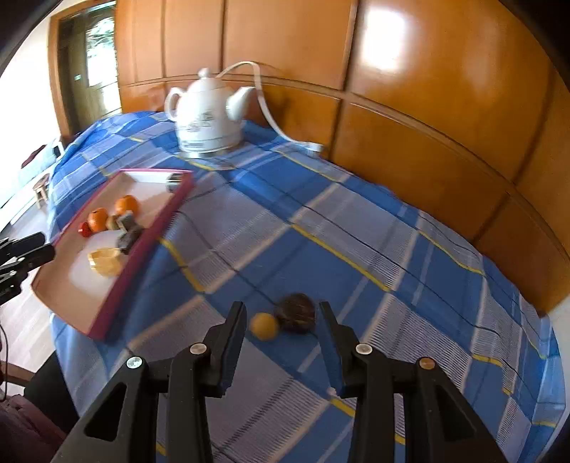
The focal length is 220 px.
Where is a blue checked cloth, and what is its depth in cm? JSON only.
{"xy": [271, 220], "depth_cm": 31.3}
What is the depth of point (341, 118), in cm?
38.7
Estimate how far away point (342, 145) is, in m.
0.427
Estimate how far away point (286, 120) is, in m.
0.465
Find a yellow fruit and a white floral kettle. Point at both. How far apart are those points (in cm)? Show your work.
Yellow fruit: at (264, 327), depth ≈ 19.9 cm
White floral kettle: at (208, 114), depth ≈ 35.1 cm
Offset in the image plane ≈ 35.7 cm
Depth offset = 35.1 − 19.9 = 15.2 cm
Distance = √(offset in the image plane² + depth offset²) = √(35.7² + 15.2²) = 38.8 cm
